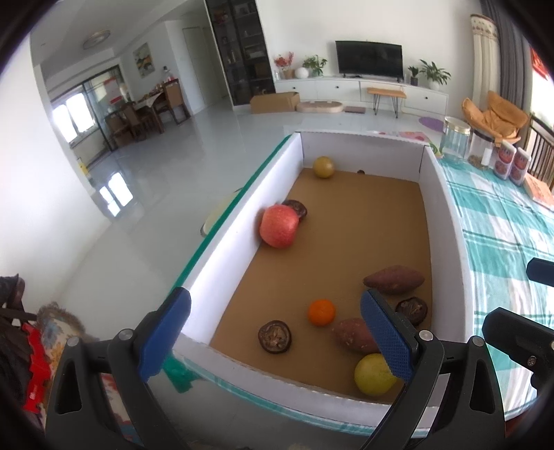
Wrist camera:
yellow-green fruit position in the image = [323, 167]
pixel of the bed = No bed in view.
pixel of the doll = No doll visible.
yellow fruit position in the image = [374, 374]
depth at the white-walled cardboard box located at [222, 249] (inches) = 10.1
